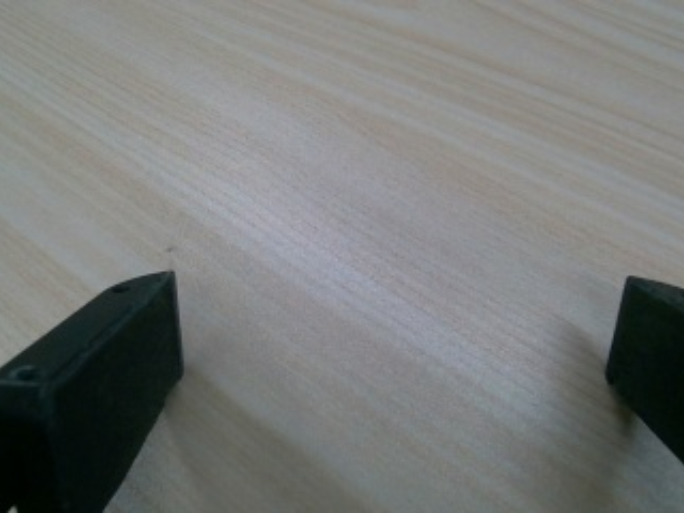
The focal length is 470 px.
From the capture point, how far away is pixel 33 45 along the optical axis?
14.7cm

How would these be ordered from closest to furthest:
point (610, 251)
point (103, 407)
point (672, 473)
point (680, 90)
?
point (103, 407) < point (672, 473) < point (610, 251) < point (680, 90)

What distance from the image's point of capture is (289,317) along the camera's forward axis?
10.5 centimetres

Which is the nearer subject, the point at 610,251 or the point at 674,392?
the point at 674,392

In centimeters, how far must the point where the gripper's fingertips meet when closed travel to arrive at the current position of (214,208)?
4.7

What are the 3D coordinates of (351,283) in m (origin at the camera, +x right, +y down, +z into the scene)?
(0.002, 0.006, 0.108)

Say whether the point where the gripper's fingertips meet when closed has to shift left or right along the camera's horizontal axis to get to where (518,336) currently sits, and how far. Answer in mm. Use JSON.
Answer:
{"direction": "right", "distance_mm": 29}

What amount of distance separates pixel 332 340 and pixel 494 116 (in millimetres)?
80

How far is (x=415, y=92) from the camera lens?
5.36 inches

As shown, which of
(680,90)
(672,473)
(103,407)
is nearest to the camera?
(103,407)

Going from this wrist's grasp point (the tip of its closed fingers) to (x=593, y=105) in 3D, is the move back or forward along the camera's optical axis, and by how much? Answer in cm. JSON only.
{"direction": "forward", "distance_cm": 2.1}

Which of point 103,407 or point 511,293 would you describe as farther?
point 511,293

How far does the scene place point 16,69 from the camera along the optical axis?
14.2cm

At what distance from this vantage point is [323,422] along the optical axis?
9.4cm

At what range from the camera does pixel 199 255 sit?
112 millimetres

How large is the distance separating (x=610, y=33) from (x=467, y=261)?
0.328 ft

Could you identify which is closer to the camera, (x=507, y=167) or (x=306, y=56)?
(x=507, y=167)

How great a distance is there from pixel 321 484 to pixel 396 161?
8.0cm

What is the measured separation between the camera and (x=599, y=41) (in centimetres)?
14.6

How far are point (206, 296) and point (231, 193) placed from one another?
2.9cm

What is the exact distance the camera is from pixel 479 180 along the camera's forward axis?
0.12 m

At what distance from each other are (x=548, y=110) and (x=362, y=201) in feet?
0.21

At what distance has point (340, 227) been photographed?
0.378 ft

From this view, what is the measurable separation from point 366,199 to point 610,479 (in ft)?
0.26

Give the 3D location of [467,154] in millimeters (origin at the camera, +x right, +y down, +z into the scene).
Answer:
(34, -28, 125)

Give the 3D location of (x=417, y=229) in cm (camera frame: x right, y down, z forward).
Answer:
(1.9, -0.7, 11.5)

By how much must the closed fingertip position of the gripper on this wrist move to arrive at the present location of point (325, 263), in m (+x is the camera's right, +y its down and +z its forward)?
(-0.014, -0.005, -0.001)
